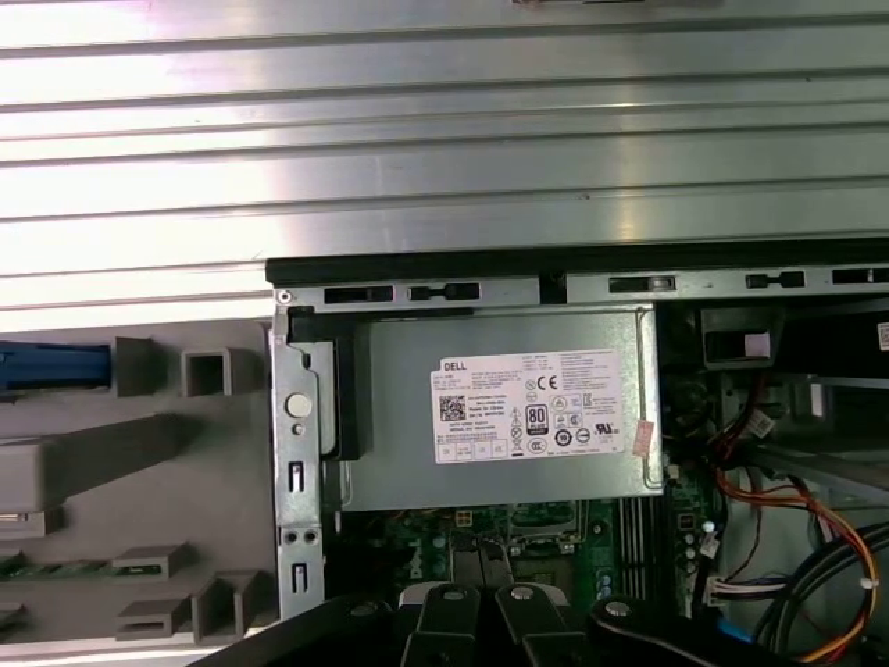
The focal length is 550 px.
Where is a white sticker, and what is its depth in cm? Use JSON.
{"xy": [542, 403], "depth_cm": 22.4}
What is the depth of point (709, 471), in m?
0.353
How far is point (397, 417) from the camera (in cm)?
22.2
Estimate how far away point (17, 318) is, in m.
0.377
